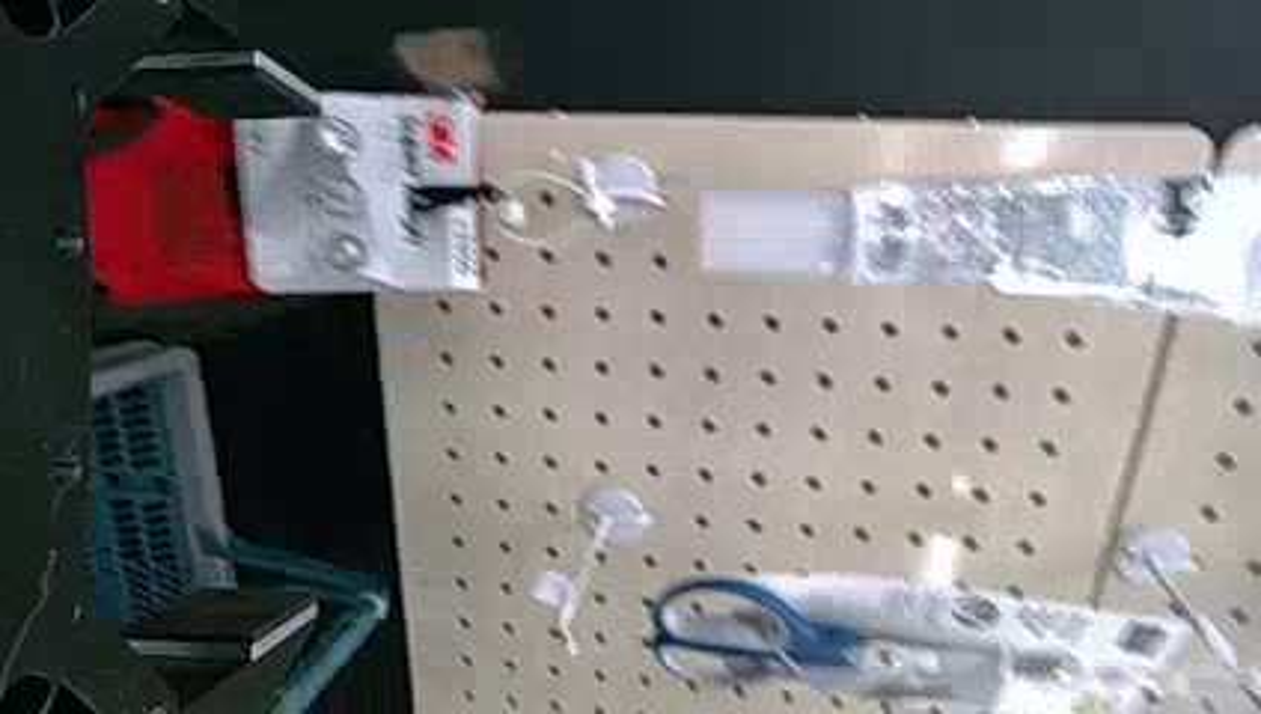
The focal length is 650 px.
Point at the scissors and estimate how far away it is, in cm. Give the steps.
Location: (739, 647)
Edges: (658, 630), (858, 630)
Size in the image = 858 − 658 = 200 px
Physical size ≈ 8.5 cm
Distance = focal length × physical size / size in the image = 650 × 8.5 / 200 = 27.6 cm
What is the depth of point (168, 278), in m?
0.252
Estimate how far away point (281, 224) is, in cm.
24.8
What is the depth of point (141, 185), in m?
0.246
